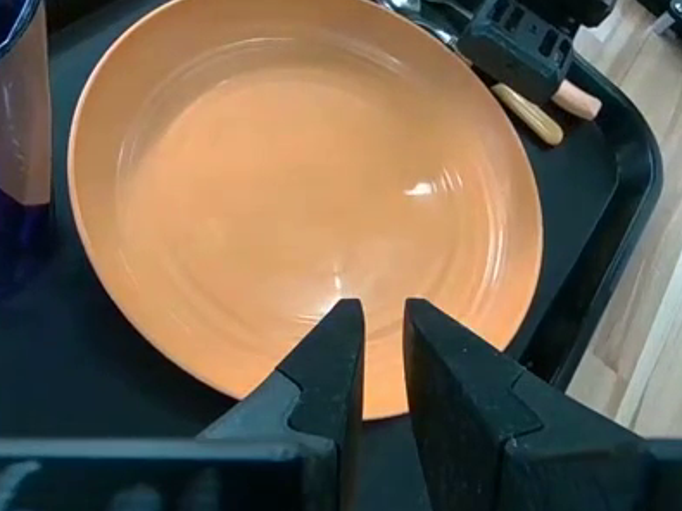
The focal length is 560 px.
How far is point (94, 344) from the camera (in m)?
0.25
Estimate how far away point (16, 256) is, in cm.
22.2
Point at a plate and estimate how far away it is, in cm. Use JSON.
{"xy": [301, 173], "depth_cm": 31.6}
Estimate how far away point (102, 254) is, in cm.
23.8
